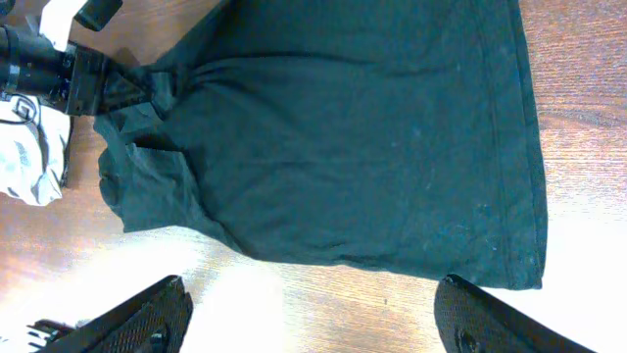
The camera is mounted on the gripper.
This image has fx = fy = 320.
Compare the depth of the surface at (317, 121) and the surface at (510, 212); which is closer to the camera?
the surface at (510, 212)

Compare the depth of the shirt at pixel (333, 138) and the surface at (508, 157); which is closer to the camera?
the surface at (508, 157)

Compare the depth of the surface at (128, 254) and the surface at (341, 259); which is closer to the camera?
the surface at (341, 259)

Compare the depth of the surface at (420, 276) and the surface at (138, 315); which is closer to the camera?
the surface at (138, 315)

